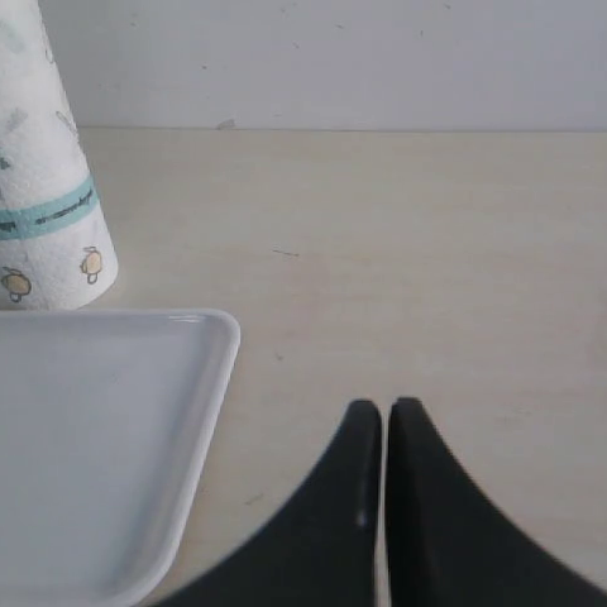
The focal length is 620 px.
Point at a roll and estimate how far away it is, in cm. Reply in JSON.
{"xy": [44, 190], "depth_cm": 38.0}
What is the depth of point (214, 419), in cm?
33.9
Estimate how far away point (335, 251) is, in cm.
47.9
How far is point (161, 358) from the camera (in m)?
0.382
